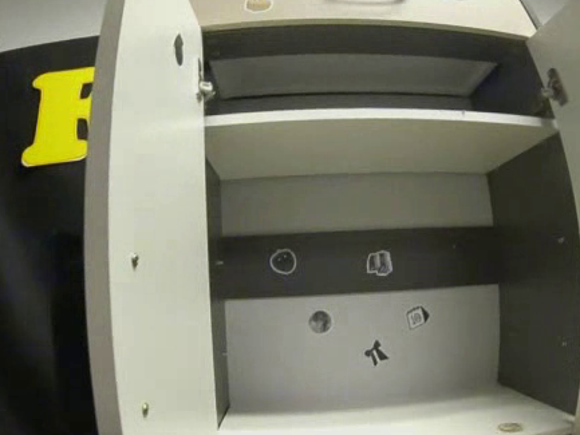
Query: What depth would a depth sensor at the camera report for the spot at pixel (125, 111)?
Result: Roughly 24.5 cm from the viewpoint.
Query: Tell me the distance from the camera to the spot at pixel (153, 411).
Result: Roughly 23.8 cm.
Query: If you stretched a string from the spot at pixel (153, 411) straight to the spot at pixel (468, 402), how long would it be?
Result: Close to 54.0 cm.
Query: Please tell me whether the spot at pixel (468, 402) or the spot at pixel (275, 90) is farther from the camera.
Result: The spot at pixel (275, 90) is the more distant one.
